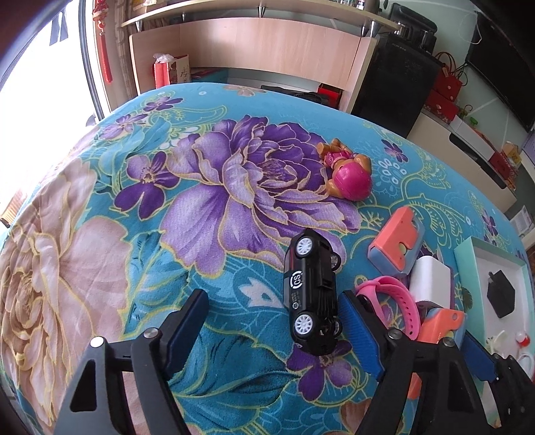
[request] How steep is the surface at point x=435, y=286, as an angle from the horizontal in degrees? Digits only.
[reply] 2
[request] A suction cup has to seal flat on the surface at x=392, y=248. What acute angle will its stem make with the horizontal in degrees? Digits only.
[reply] 89
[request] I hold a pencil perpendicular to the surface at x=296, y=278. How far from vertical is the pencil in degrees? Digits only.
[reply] 58
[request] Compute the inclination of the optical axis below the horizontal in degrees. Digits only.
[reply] 54
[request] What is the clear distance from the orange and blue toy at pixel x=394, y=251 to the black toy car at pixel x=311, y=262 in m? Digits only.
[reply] 0.042
